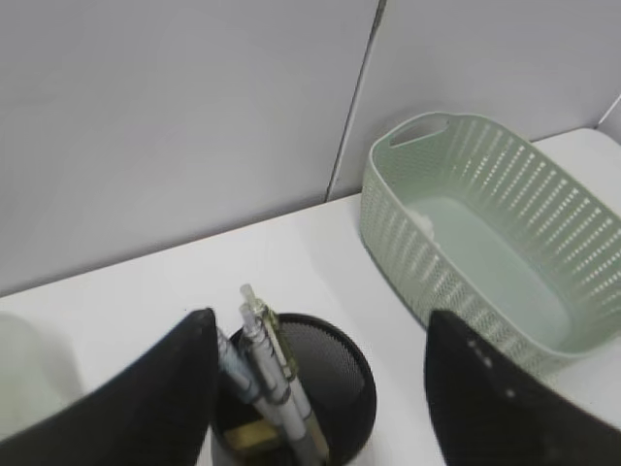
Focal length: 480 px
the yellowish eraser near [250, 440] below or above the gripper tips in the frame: below
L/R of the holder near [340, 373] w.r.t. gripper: right
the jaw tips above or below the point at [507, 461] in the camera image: above
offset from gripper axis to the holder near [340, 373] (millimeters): 13 right and 103 down
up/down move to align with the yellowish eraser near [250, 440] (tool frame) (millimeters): 132 down
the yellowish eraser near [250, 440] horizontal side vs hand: left
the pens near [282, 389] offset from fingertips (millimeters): 18 left, 99 down and 102 forward
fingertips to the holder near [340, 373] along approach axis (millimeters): 121
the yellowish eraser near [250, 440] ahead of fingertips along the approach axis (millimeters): 101
